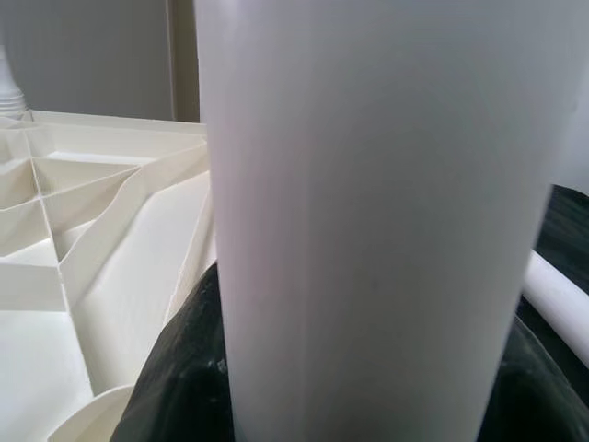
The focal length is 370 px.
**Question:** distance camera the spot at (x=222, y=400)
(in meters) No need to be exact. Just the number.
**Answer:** 0.06

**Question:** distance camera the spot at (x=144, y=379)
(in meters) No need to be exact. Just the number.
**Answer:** 0.06

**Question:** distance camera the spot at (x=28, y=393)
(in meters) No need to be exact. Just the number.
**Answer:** 0.17

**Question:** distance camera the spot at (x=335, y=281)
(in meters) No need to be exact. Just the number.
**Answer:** 0.05

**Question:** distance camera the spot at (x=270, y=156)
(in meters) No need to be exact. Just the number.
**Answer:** 0.05

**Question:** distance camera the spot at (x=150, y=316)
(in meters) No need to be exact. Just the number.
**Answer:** 0.23

